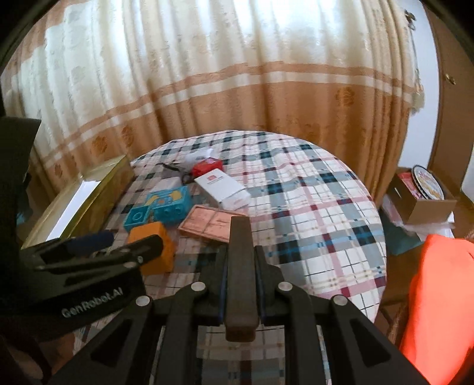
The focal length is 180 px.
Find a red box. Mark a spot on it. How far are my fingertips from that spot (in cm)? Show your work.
Where the fingertips would meet: pixel (240, 254), depth ≈ 12.9 cm
Red box: pixel (203, 167), depth ≈ 27.2 cm
Forward = object depth - fingertip depth = 27.2 - 12.9 = 14.3 cm
Right of the fingertips ≈ -5.6 cm
Down from the fingertips ≈ -9.2 cm
Total distance = √(forward² + right² + down²) = √(14.3² + (-5.6)² + (-9.2)²) = 17.9 cm
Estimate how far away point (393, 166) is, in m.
0.531
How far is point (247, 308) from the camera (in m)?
0.069
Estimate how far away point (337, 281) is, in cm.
12.5
